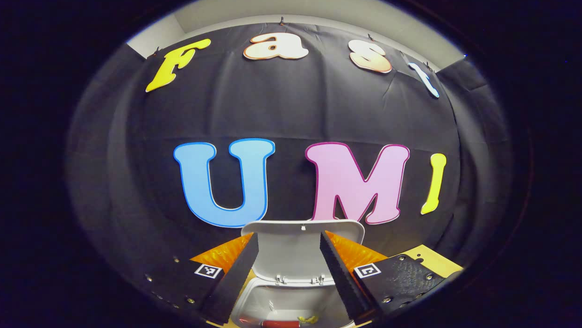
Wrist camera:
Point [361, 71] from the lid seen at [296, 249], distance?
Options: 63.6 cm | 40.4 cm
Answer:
63.6 cm
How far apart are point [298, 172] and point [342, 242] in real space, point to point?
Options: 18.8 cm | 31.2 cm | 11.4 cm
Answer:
31.2 cm
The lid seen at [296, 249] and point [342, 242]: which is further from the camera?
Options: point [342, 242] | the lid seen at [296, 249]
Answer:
the lid seen at [296, 249]
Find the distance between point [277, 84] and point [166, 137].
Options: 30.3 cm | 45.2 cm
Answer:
45.2 cm
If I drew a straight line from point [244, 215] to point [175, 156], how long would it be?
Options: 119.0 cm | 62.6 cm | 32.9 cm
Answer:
32.9 cm
